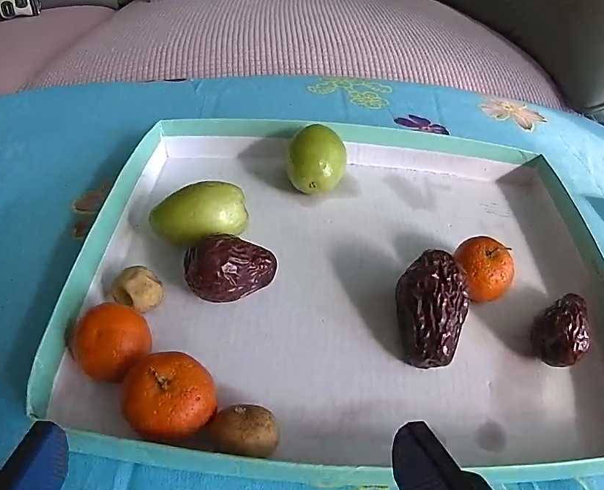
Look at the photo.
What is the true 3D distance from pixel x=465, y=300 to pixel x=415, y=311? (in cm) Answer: 2.7 centimetres
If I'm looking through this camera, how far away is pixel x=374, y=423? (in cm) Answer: 18.5 centimetres
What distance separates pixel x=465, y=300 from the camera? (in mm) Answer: 206 millimetres
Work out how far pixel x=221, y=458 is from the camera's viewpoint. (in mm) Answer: 147 millimetres
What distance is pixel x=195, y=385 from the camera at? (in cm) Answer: 16.1 centimetres
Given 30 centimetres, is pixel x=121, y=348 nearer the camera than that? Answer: yep
